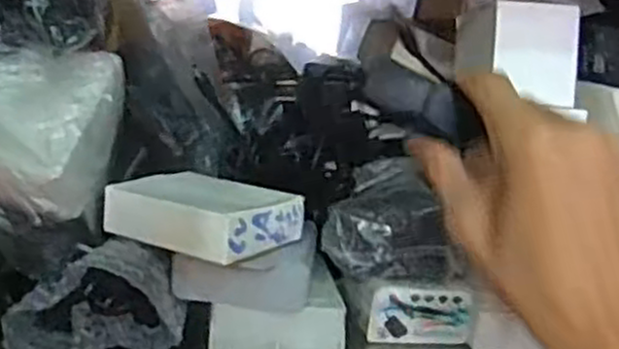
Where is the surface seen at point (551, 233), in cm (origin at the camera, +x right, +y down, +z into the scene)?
(10.8, 2.6, 34.4)

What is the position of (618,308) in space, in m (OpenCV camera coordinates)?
(0.137, 0.059, 0.341)

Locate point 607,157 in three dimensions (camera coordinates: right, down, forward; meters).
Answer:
(0.136, -0.008, 0.350)

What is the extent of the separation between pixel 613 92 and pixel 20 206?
1.226 feet

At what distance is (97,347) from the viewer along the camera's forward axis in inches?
17.72

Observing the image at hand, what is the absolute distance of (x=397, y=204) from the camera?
1.700 ft

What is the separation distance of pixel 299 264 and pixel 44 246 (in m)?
0.149

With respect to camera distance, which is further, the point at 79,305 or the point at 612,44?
the point at 612,44

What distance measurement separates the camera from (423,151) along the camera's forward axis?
41.0 cm

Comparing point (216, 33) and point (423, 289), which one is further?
point (216, 33)

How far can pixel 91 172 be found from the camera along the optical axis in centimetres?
46.4

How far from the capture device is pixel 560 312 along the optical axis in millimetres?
342

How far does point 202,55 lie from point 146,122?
6.4 centimetres

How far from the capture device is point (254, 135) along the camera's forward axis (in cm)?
59.2

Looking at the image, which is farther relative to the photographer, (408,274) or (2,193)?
(408,274)

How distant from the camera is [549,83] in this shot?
51.7 centimetres

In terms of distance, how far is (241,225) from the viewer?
1.436 feet

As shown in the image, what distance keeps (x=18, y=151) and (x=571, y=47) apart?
0.357 metres

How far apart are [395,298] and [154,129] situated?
0.204 meters

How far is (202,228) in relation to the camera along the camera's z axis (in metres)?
0.442

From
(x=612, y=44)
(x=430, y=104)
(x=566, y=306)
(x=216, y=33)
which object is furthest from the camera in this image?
(x=216, y=33)

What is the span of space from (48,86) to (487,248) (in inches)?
11.11

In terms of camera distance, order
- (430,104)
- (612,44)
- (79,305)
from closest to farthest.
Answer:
(430,104), (79,305), (612,44)
